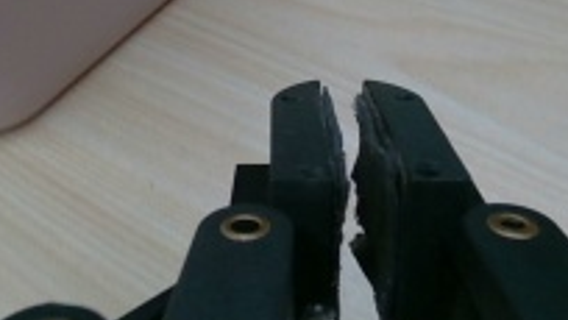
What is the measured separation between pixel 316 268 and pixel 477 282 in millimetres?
21

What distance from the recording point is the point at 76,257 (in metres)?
0.165

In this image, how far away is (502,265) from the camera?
66 mm

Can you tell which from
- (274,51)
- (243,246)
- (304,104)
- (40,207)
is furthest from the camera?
(274,51)

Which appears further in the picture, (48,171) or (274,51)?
(274,51)

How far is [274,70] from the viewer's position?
0.199m

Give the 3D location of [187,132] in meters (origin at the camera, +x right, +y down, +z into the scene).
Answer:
(-0.029, -0.009, 0.187)

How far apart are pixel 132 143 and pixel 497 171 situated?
10.7 centimetres

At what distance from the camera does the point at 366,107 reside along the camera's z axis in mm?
100

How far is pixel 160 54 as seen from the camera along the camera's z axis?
208mm

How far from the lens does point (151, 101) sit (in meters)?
0.196

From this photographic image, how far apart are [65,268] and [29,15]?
74mm

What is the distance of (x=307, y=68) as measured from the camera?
19.9cm

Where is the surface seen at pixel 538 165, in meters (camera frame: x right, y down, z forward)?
(0.071, 0.001, 0.169)

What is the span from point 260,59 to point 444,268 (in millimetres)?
136

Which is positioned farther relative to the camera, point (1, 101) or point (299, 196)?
point (1, 101)

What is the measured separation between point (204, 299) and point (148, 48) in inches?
6.41

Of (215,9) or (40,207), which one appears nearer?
(40,207)

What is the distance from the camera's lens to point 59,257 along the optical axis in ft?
0.544

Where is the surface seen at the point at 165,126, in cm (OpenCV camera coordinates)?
(-3.7, -1.1, 18.9)

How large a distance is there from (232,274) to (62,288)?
0.110 m

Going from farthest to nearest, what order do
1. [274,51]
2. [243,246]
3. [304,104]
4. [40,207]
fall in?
[274,51] → [40,207] → [304,104] → [243,246]

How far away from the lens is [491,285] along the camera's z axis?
0.065 metres
